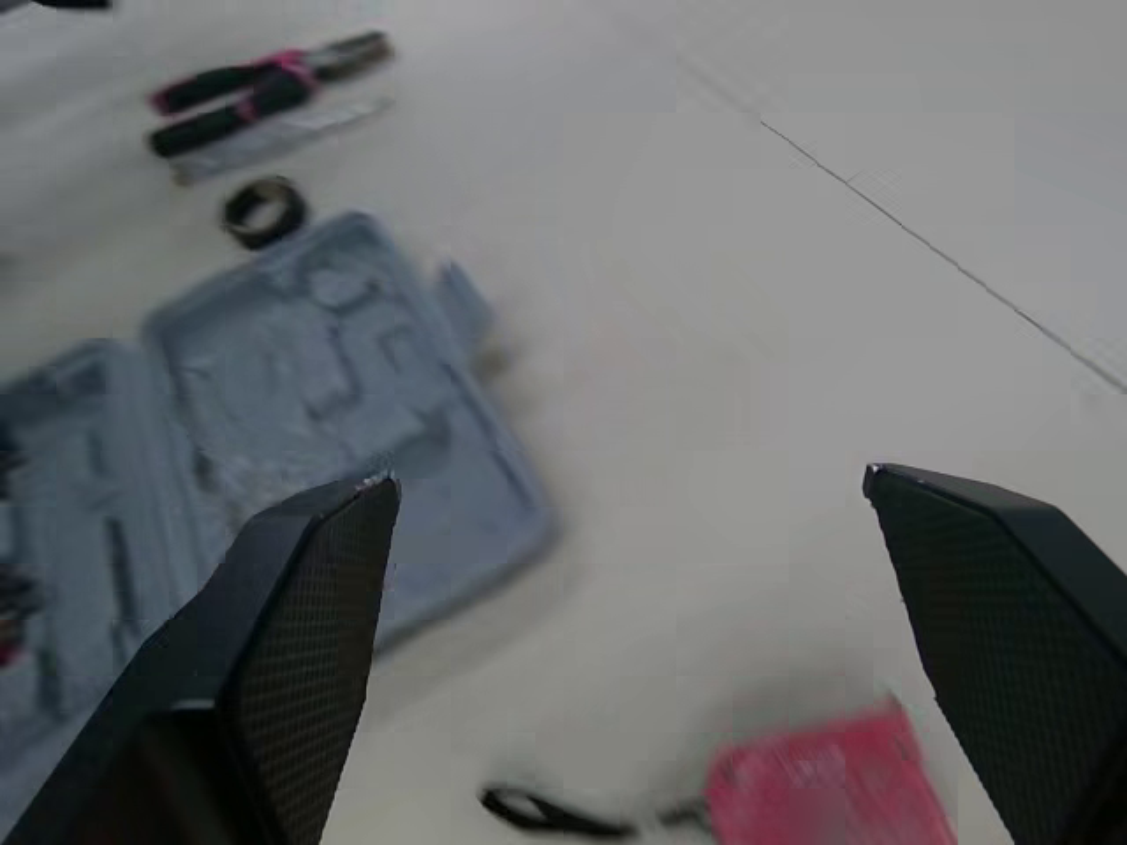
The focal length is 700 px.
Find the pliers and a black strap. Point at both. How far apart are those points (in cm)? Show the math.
Pliers: at (284, 80), depth ~ 42.5 cm
Black strap: at (268, 192), depth ~ 38.3 cm
Gap in the image plane ~ 8.4 cm
Depth gap = 42.5 - 38.3 = 4.2 cm
Straight-line distance = sqrt(gap in the image plane**2 + depth gap**2) = sqrt(8.4**2 + 4.2**2) = 9.4 cm
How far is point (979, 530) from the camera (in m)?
0.076
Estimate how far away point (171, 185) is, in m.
0.418
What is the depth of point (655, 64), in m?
0.407
